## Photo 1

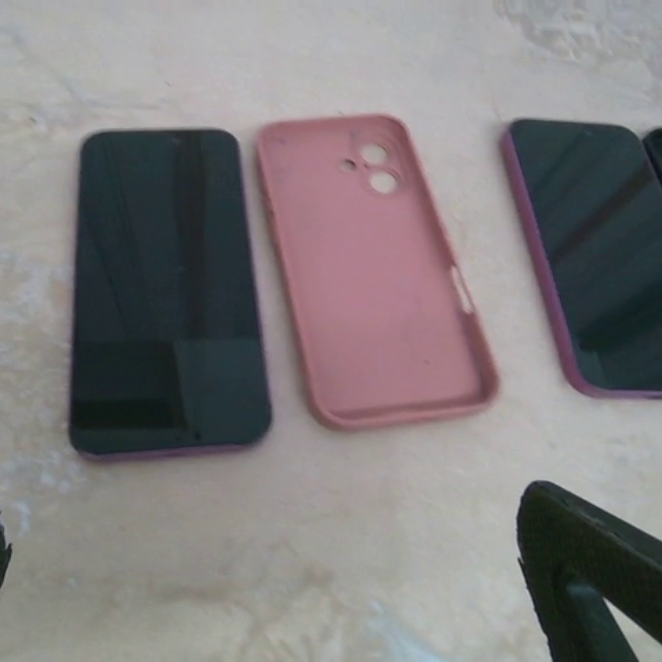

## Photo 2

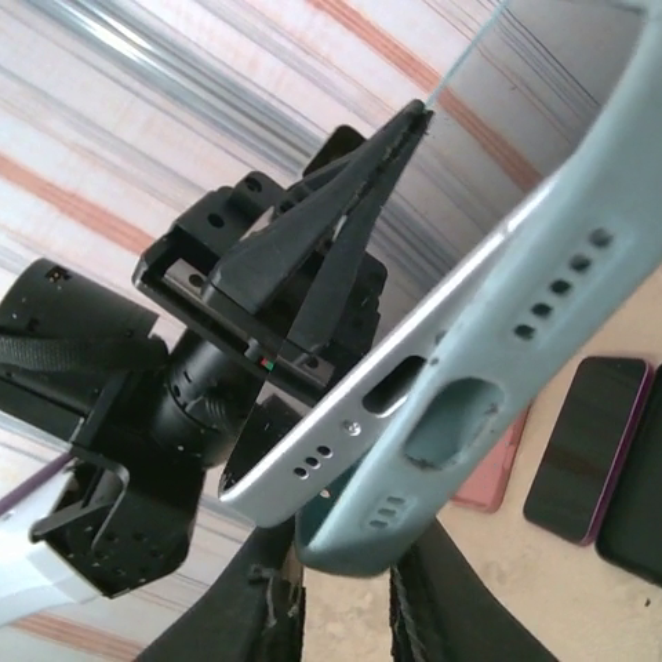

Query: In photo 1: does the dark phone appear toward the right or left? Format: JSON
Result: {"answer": "left"}
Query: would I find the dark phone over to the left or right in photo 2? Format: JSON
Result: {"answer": "right"}
